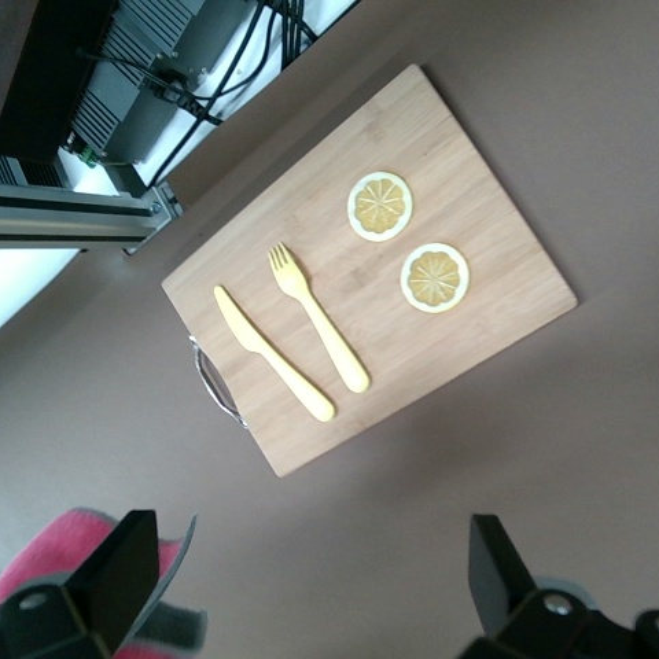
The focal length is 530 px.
Q1. Are the gripper and the small soft cloth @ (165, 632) aligned to within 3 cm? Yes or no?
A1. no

Q2. How far away along the pointing direction is the small soft cloth from the gripper fingertips? Reply in plain English.
A2. About 2.4 cm.

